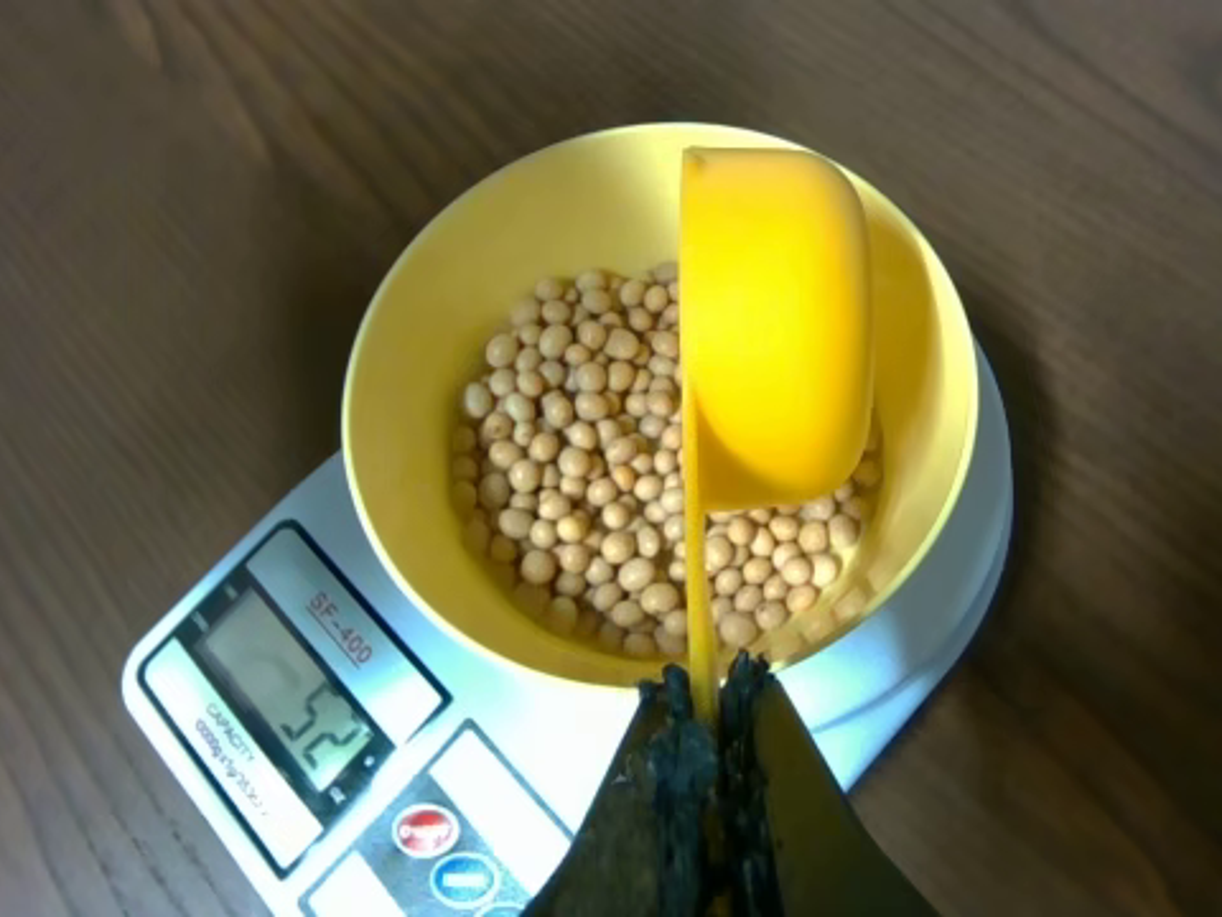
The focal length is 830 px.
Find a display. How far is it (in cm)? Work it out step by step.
Pixel: (316, 724)
Edges: (258, 712), (314, 665)
Apparent span = √((314 − 258)² + (712 − 665)²) = 73 px
Actual span ≈ 1.8 cm
Depth = focal length × actual span / apparent span = 830 × 1.8 / 73 = 20.5 cm
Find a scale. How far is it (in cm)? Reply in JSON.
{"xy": [388, 762], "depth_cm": 19.2}
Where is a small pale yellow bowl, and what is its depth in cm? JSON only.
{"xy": [576, 212], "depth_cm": 18.4}
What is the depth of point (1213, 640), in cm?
21.1
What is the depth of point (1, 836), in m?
0.21
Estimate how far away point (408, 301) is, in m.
0.17
